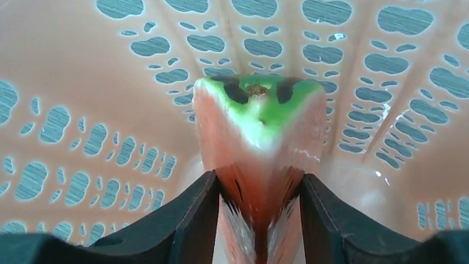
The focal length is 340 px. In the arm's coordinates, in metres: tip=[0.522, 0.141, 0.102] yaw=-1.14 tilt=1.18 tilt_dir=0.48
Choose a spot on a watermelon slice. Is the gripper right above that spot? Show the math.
Watermelon slice: pixel (262, 123)
Where the gripper would land: (259, 180)
Offset right in the picture: about 0.006 m
Offset up in the picture: about 0.009 m
Picture right, in the arm's axes = (cos(yaw), sin(yaw)) = (cos(-1.14), sin(-1.14)) = (0.418, -0.909)
Picture up, in the arm's axes = (-sin(yaw), cos(yaw)) = (0.909, 0.418)
Move = offset right * picture right + offset up * picture up = 0.006 * (0.418, -0.909) + 0.009 * (0.909, 0.418) = (0.011, -0.002) m
Goal = tip + move = (0.522, 0.141) + (0.011, -0.002) = (0.533, 0.139) m
Length of the move = sqrt(0.011^2 + (-0.002)^2) = 0.011 m
Lined up (within 0.02 m)? 0.011 < 0.02, so yes
